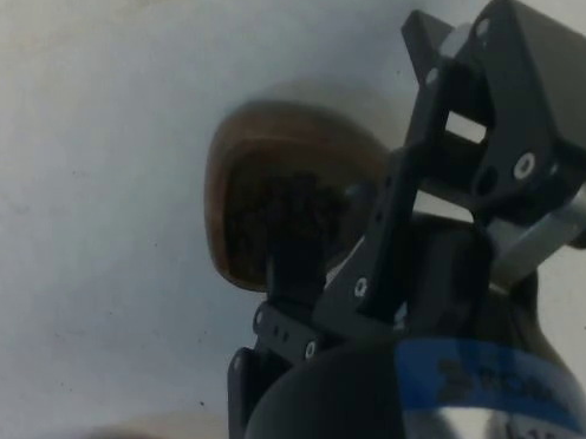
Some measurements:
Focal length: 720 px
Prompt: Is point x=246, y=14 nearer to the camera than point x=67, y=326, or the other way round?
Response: point x=246, y=14

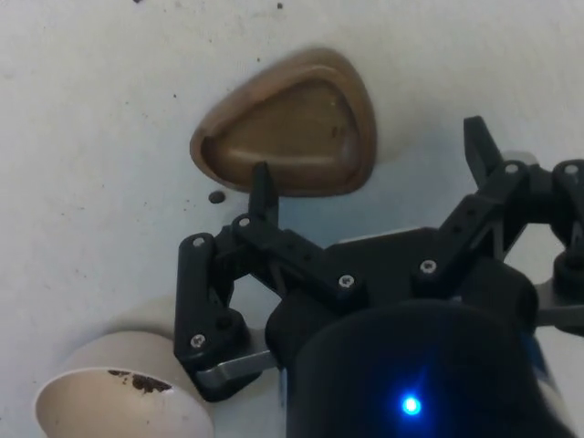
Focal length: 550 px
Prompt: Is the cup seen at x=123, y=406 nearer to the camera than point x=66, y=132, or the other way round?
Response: point x=66, y=132

